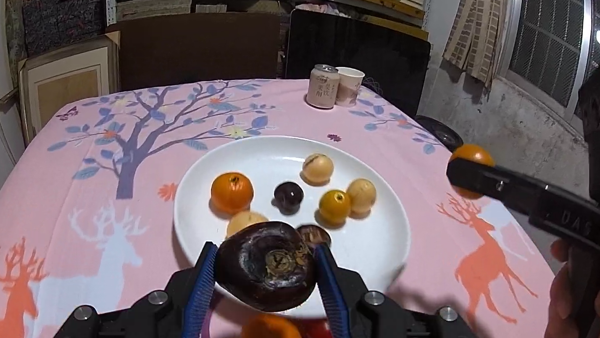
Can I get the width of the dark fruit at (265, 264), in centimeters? Close to 4.1 cm.
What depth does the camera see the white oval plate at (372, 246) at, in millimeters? It's about 265 mm away.
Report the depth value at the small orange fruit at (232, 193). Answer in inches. The small orange fruit at (232, 193) sits about 10.4 in away.
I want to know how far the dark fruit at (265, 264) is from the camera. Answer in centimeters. 10.8 cm, roughly.
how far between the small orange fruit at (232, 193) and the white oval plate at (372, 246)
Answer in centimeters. Around 16.4 cm, point to point.
